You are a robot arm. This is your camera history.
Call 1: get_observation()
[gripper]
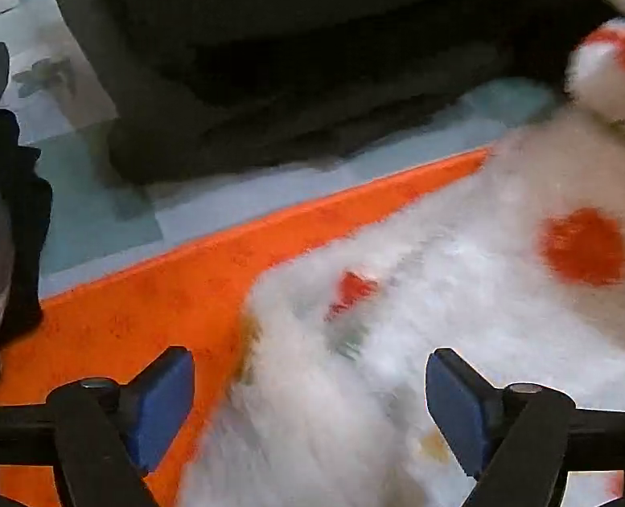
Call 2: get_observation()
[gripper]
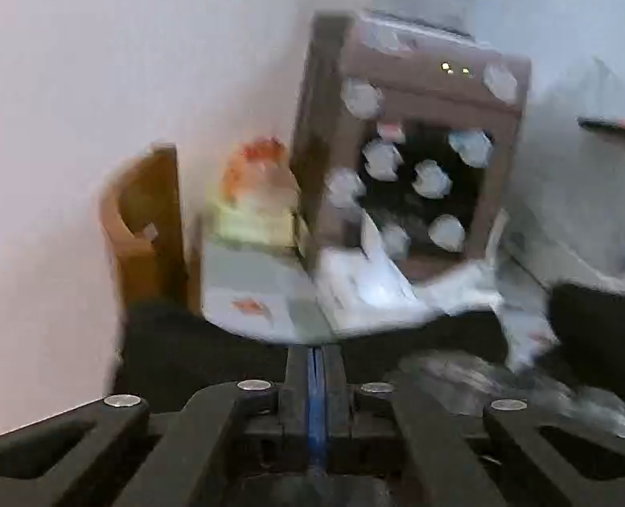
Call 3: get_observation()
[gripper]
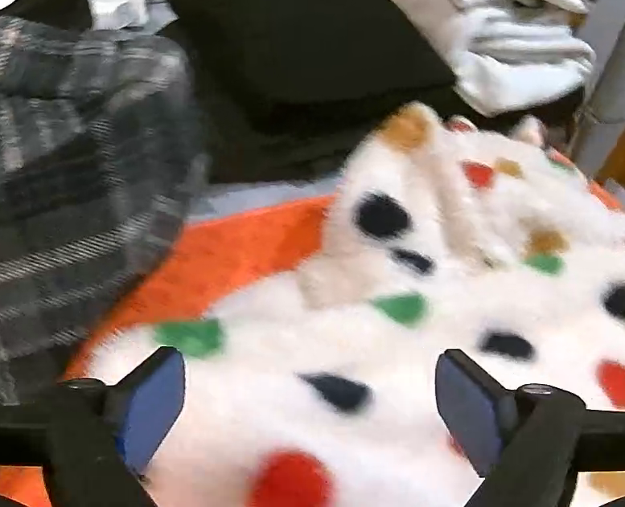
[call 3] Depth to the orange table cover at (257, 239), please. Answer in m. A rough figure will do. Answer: 0.45 metres
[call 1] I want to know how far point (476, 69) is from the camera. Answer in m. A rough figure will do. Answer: 0.28 metres
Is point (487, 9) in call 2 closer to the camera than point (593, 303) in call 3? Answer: no
